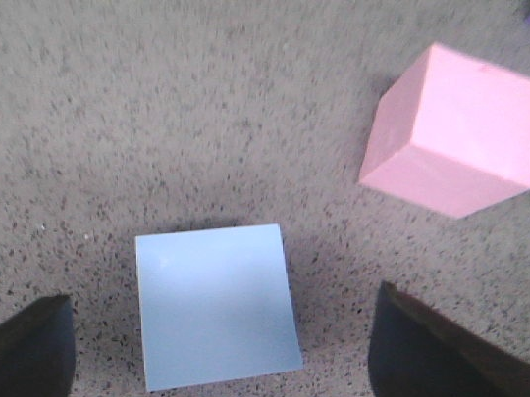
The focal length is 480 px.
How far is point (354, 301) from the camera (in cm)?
26.2
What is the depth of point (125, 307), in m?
0.245
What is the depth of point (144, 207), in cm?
26.0
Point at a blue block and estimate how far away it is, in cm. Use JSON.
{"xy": [216, 304], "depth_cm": 19.2}
